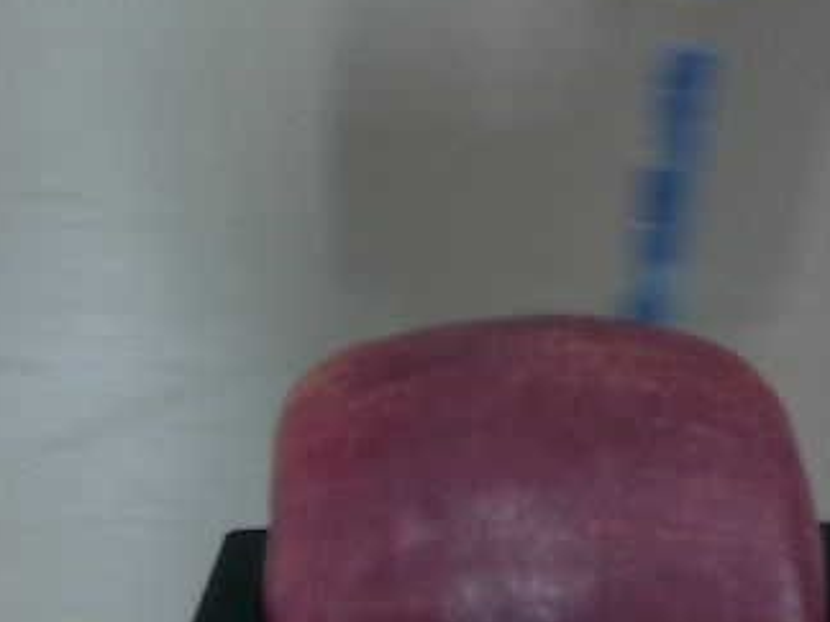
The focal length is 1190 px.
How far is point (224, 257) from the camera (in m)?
0.25
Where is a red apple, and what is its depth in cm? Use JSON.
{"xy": [541, 559], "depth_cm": 13.6}
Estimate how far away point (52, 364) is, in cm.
25.2
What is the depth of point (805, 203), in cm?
25.2
